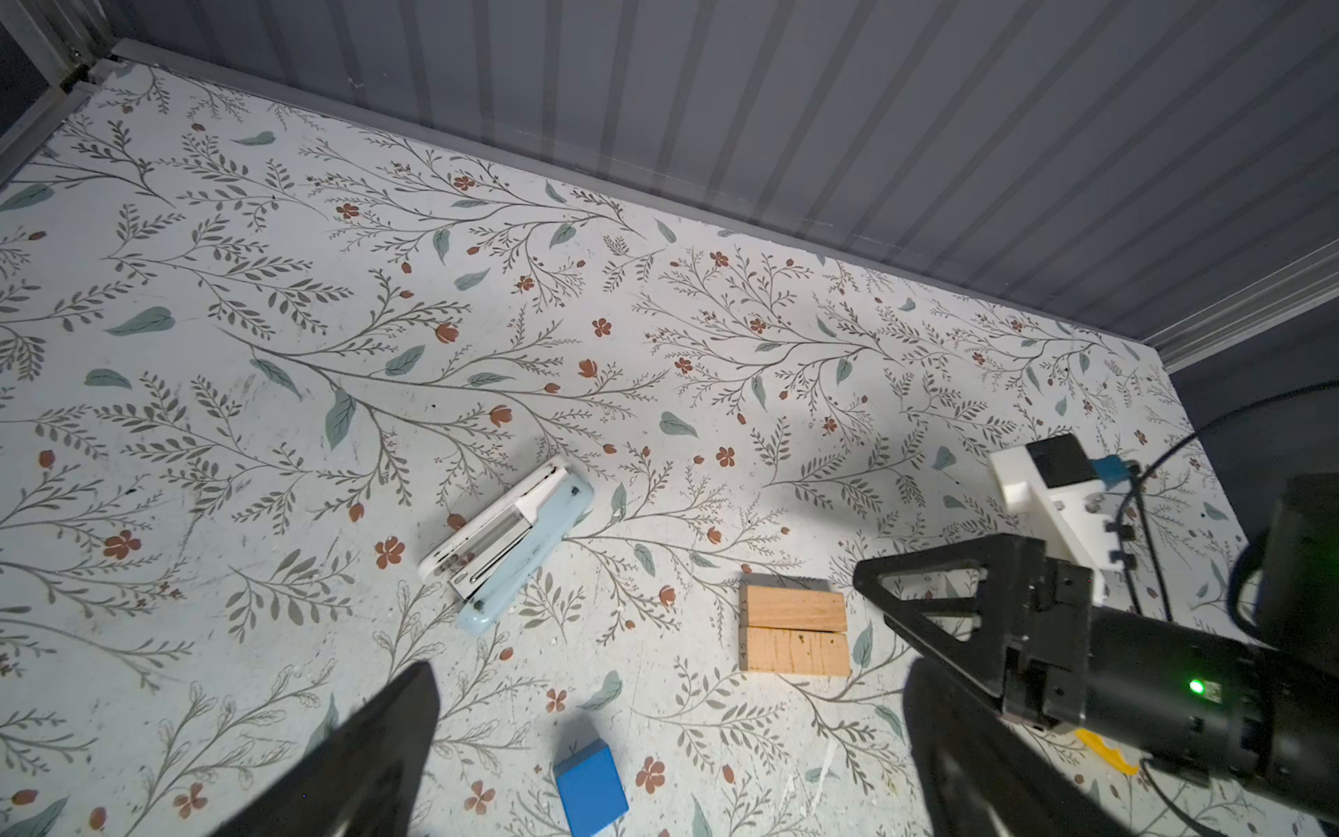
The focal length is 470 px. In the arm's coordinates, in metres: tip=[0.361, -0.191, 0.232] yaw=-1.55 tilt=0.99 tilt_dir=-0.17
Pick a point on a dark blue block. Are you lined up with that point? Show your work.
Dark blue block: pixel (591, 789)
Where the gripper would land, going straight down: (566, 692)
Gap right in the image ≈ 0.013 m
Gap up in the image ≈ -0.041 m
Image right, in the arm's axes = (cos(yaw), sin(yaw)) = (cos(-1.55), sin(-1.55)) = (0.021, -1.000)
Image up, in the arm's axes = (-sin(yaw), cos(yaw)) = (1.000, 0.021)
Move = gap right × image right + gap up × image up = 0.013 × (0.021, -1.000) + (-0.041) × (1.000, 0.021) = (-0.041, -0.014) m
New position = tip + move = (0.361, -0.191) + (-0.041, -0.014) = (0.320, -0.205) m
Length of the move = √((-0.041)² + (-0.014)²) = 0.043 m
Lined up (within 0.02 m)? 0.043 ≥ 0.02, so no
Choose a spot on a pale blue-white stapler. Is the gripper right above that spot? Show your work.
Pale blue-white stapler: pixel (510, 544)
Where the gripper would land, going straight down: (566, 692)
Gap right in the image ≈ -0.043 m
Gap up in the image ≈ 0.072 m
Image right, in the arm's axes = (cos(yaw), sin(yaw)) = (cos(-1.55), sin(-1.55)) = (0.021, -1.000)
Image up, in the arm's axes = (-sin(yaw), cos(yaw)) = (1.000, 0.021)
Move = gap right × image right + gap up × image up = -0.043 × (0.021, -1.000) + 0.072 × (1.000, 0.021) = (0.071, 0.045) m
New position = tip + move = (0.361, -0.191) + (0.071, 0.045) = (0.432, -0.146) m
Length of the move = √(0.071² + 0.045²) = 0.084 m
Lined up (within 0.02 m)? 0.084 ≥ 0.02, so no
